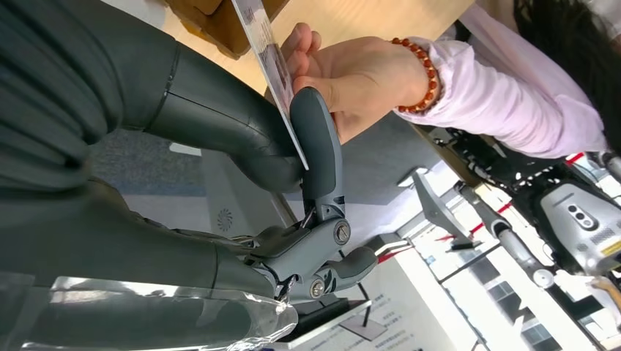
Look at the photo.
Question: Looking at this photo, what's the depth of the point at <231, 18>?
1: 5 cm
2: 14 cm
3: 8 cm
4: 26 cm
Answer: 4: 26 cm

